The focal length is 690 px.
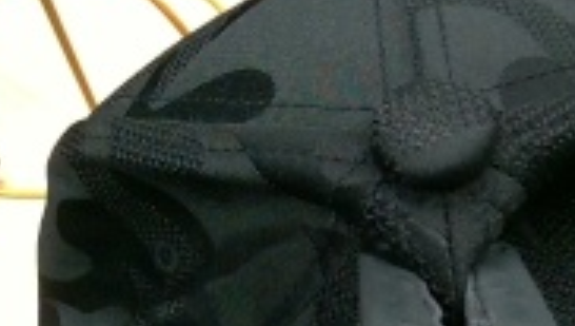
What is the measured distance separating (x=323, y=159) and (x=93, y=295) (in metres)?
0.063

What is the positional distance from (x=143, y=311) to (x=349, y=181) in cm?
5.6

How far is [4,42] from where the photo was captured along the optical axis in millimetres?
671

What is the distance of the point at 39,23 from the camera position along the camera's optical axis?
0.684m

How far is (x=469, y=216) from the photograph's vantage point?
0.324 ft

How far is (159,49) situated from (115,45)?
0.134 ft

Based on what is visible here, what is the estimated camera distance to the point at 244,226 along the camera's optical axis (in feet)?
0.395

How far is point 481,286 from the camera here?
0.088 m

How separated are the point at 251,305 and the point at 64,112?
0.518 metres

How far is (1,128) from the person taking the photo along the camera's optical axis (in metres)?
0.602

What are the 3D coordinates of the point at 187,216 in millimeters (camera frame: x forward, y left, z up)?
(124, 17, -10)

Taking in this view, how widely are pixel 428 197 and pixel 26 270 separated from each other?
46.0 cm

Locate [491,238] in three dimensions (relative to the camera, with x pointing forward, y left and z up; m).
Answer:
(0.099, -0.030, -0.011)

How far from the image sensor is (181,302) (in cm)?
13.3

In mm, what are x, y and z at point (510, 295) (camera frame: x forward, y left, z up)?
(84, -29, -17)

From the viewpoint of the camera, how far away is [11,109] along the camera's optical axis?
0.615 meters

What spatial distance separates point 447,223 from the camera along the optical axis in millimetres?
98
